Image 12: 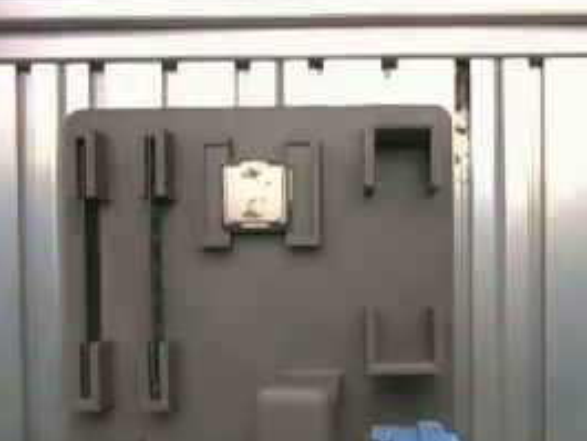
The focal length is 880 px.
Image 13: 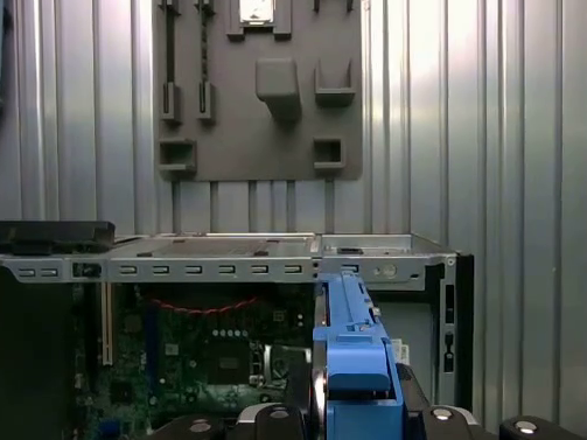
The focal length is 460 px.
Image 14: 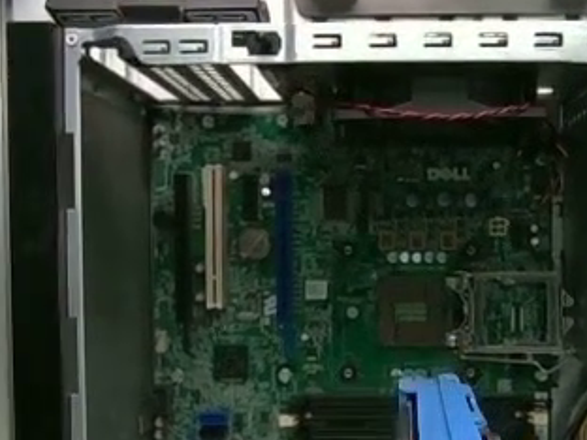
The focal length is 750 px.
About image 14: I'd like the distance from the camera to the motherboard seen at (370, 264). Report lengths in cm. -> ~45 cm.
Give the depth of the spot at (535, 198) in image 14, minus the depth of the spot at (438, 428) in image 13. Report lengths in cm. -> 33 cm.
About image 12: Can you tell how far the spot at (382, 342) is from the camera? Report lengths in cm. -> ~46 cm.
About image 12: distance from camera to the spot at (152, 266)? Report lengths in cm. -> ~47 cm.
